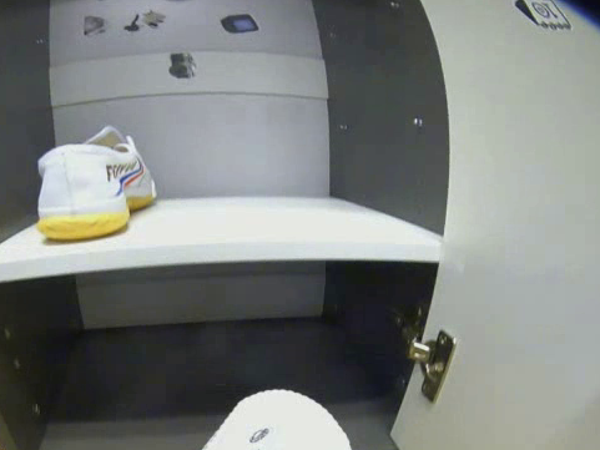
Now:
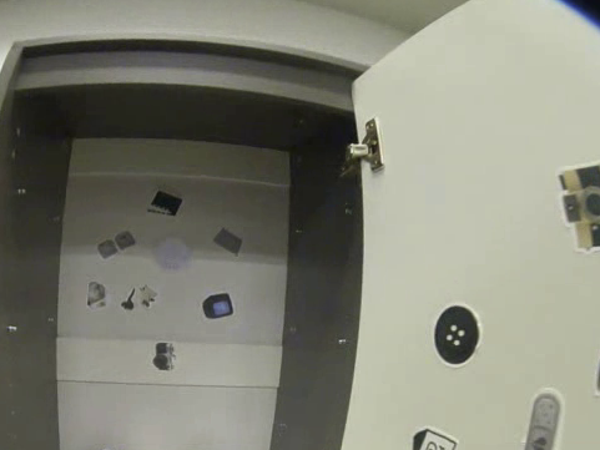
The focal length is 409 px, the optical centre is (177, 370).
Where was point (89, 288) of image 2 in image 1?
[84, 22]
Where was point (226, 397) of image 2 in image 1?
[268, 112]
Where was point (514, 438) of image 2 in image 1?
out of view
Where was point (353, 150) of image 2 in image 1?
out of view
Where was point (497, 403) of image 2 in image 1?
out of view
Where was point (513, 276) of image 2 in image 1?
out of view
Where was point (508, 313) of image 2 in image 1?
out of view
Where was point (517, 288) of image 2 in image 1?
out of view
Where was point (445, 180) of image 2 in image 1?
out of view
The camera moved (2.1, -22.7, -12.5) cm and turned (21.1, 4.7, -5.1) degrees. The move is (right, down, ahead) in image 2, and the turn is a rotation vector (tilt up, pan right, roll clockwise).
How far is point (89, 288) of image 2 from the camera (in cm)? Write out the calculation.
Same point in image 1: (84, 22)
Lens distortion: too large to triangulate
Depth ≈ 59.1 cm
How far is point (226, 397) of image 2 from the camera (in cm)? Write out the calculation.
Same point in image 1: (268, 112)
Lens distortion: too large to triangulate
Depth ≈ 62.2 cm
